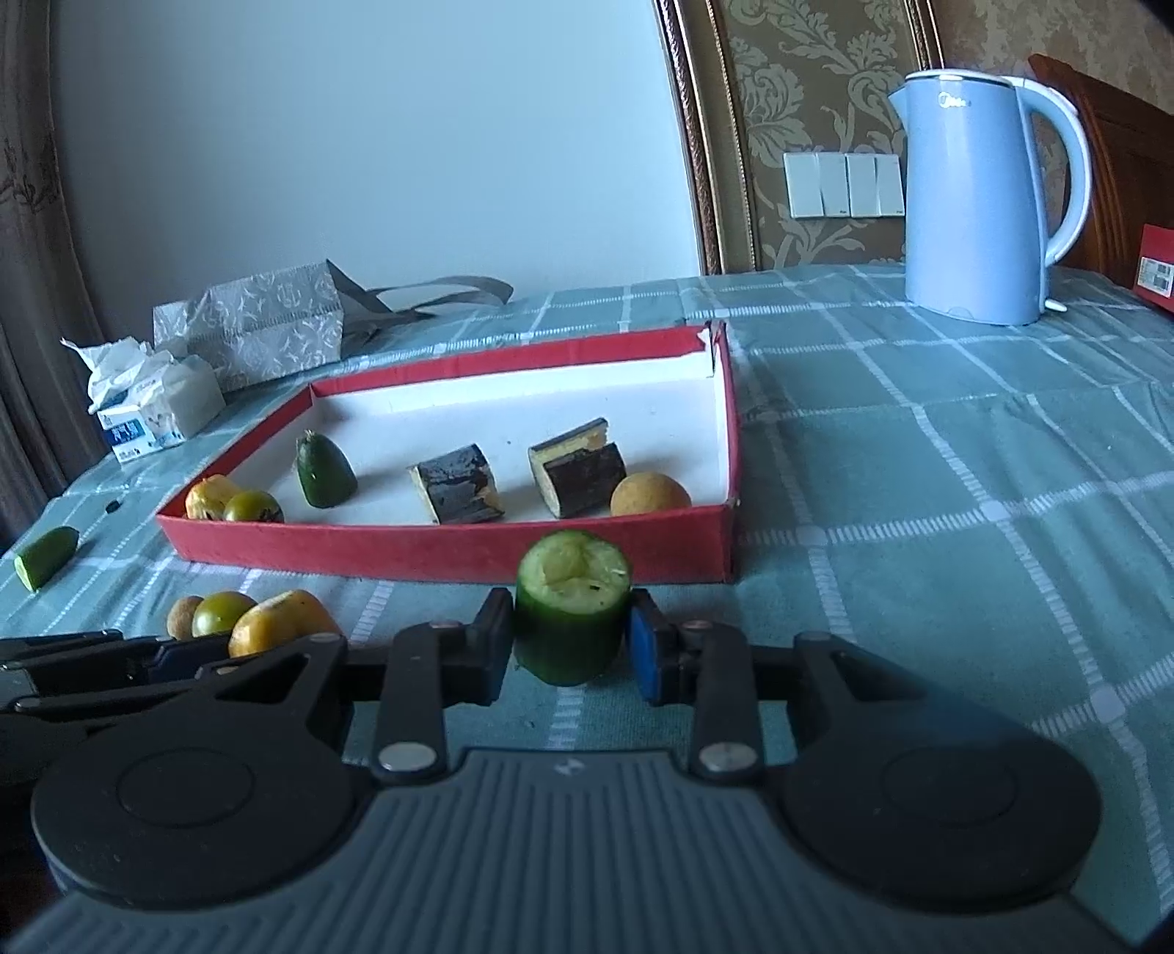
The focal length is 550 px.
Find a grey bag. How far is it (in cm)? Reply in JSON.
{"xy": [257, 323], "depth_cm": 54.8}
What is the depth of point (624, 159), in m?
0.673
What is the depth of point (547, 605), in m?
0.126
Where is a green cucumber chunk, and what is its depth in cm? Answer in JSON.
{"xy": [573, 610], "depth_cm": 12.4}
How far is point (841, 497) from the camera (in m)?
0.218
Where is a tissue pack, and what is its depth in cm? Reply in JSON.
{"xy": [155, 412], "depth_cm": 45.1}
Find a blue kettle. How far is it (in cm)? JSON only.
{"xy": [984, 191], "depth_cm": 32.2}
